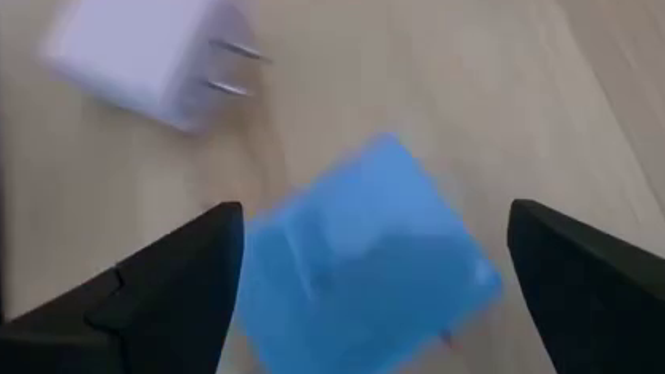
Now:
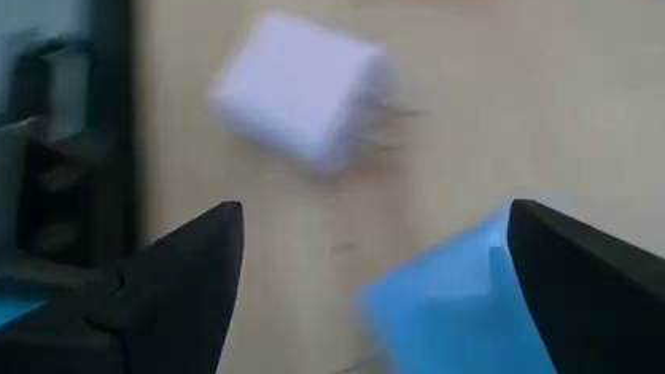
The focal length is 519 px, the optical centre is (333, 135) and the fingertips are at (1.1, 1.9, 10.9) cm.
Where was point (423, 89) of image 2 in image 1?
[279, 31]
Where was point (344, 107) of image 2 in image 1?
[183, 57]
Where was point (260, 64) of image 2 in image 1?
[90, 16]
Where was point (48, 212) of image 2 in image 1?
out of view
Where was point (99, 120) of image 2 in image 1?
out of view
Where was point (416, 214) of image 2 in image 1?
[275, 166]
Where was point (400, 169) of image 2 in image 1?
[259, 118]
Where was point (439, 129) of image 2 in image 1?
[296, 73]
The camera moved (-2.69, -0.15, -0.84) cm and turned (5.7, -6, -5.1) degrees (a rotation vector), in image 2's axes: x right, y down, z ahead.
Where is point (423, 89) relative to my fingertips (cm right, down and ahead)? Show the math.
Match in image 1: (279, 31)
Lens distortion: small
With the camera's turn undone = (279, 31) rotated by (-5.7, 6, 5.1) degrees = (341, 82)
Disparity in x = 341 - 423 = -82 px
Pixels from centre = 341 - 333 = 8 px
Depth = (focal length * move right - pixels from centre * move ahead) / disparity = (519 * (-2.69) - 8 * (-0.84)) / (-82) = (-1396.11 - (-6.72)) / (-82) = -1389.39 / (-82) = 16.9 cm
Right of the camera = (x - centre x) * depth / focal length = (423 - 333) * 16.9 / 519 = 2.9 cm
Down from the camera = (y - centre y) * depth / focal length = (89 - 135) * 16.9 / 519 = -1.5 cm
Offset = (right, down, depth) - fingertips = (2.9, -1.5, 16.9) - (1.1, 1.9, 10.9) = (1.8, -3.4, 6.0) cm
If I closed now, would that point be between the fingertips? no
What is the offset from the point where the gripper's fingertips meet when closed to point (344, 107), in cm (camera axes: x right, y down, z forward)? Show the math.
Match in image 1: (183, 57)
Lens distortion: small
With the camera's turn undone = (183, 57) rotated by (-5.7, 6, 5.1) degrees = (247, 100)
Disparity in x = 247 - 344 = -97 px
Pixels from centre = 247 - 333 = -86 px
Depth = (focal length * move right - pixels from centre * move ahead) / disparity = (519 * (-2.69) - (-86) * (-0.84)) / (-97) = (-1396.11 - 72.24) / (-97) = -1468.35 / (-97) = 15.1 cm
Right of the camera = (x - centre x) * depth / focal length = (344 - 333) * 15.1 / 519 = 0.3 cm
Down from the camera = (y - centre y) * depth / focal length = (107 - 135) * 15.1 / 519 = -0.8 cm
Offset = (right, down, depth) - fingertips = (0.3, -0.8, 15.1) - (1.1, 1.9, 10.9) = (-0.8, -2.7, 4.2) cm
If I closed now, would that point be between the fingertips? no
